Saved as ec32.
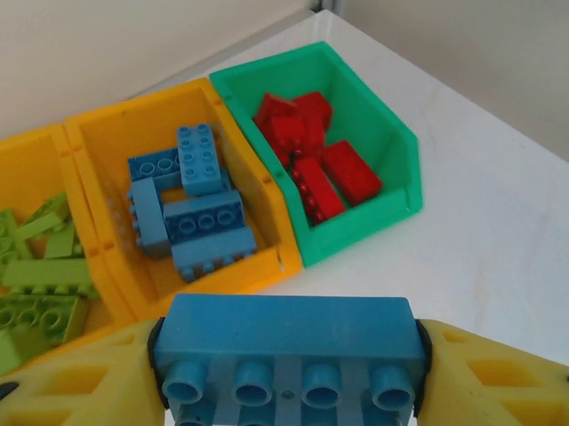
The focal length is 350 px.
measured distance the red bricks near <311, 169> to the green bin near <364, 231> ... 7.3 cm
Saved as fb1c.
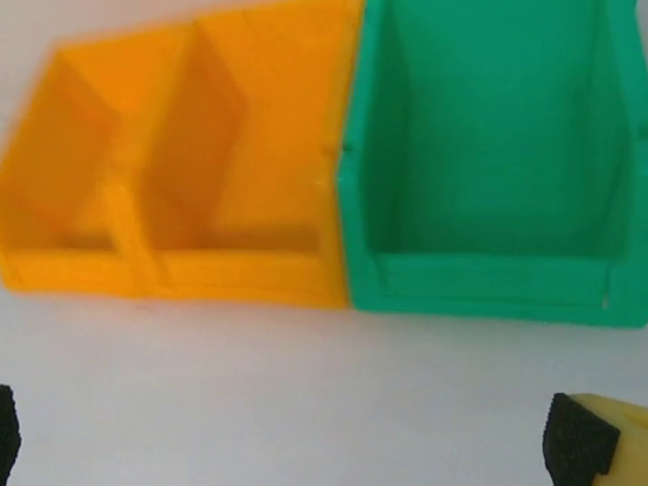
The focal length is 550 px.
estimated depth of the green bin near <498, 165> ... 30.8 cm
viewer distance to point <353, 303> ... 26.7 cm
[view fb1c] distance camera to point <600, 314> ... 23.4 cm
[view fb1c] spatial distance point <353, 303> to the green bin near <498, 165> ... 11.6 cm
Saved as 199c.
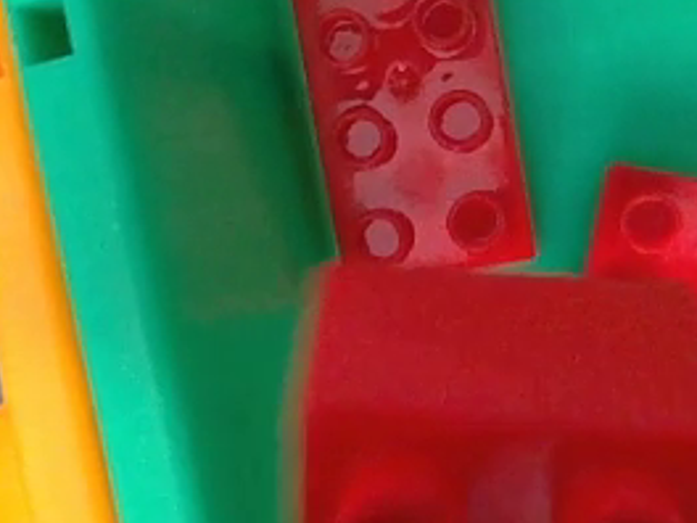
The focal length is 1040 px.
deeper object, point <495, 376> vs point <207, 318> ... point <207, 318>
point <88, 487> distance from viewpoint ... 12.4 cm
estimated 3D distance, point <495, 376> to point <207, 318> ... 5.7 cm
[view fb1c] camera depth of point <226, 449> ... 28.5 cm
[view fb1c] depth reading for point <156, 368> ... 32.1 cm
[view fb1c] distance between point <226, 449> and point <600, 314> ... 18.8 cm
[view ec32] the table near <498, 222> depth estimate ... 33.6 cm
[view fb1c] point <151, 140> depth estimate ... 29.7 cm
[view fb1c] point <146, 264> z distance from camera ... 30.0 cm
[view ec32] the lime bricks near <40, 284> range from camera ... 24.9 cm
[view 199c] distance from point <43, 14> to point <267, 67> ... 5.6 cm
